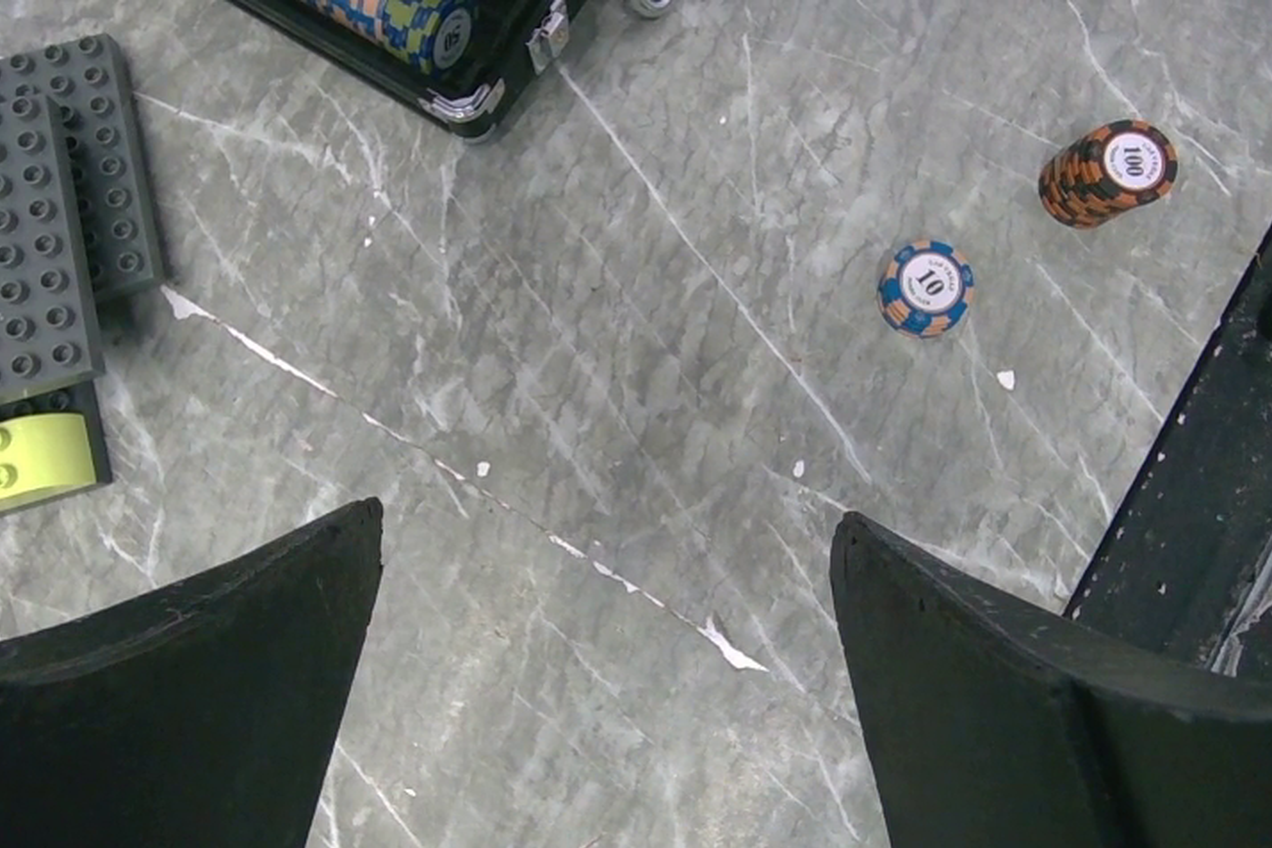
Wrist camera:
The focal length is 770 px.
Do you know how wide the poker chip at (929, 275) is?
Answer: 4 centimeters.
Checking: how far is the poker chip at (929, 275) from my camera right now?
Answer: 35 centimeters.
